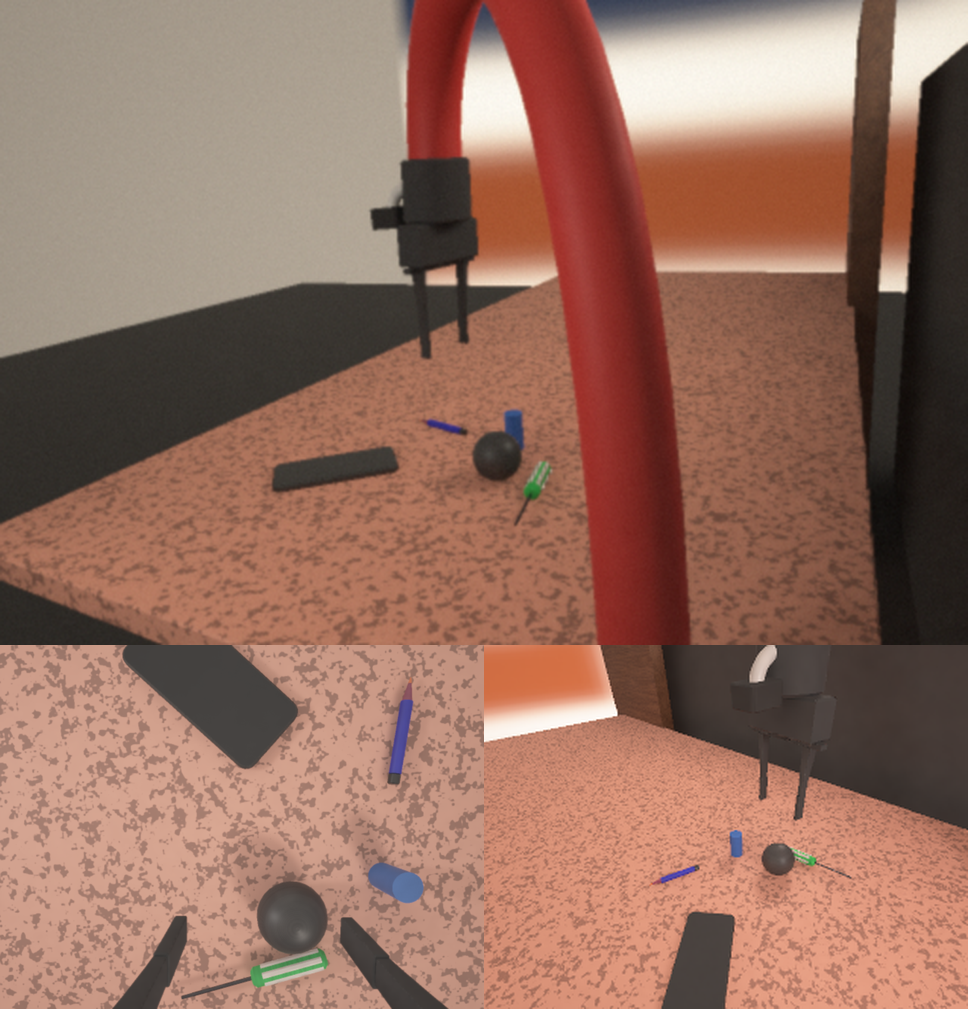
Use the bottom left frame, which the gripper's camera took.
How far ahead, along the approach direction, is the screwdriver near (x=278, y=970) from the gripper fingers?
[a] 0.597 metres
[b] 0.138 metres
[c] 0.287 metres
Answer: b
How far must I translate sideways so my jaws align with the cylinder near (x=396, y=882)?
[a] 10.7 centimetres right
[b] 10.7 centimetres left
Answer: a
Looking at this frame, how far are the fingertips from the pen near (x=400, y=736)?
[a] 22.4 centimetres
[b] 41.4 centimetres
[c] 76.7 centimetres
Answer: a
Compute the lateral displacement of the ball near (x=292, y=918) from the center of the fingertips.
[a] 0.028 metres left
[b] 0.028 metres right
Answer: b
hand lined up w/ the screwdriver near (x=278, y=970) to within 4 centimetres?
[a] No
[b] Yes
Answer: a
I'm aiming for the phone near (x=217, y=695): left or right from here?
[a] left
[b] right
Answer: a
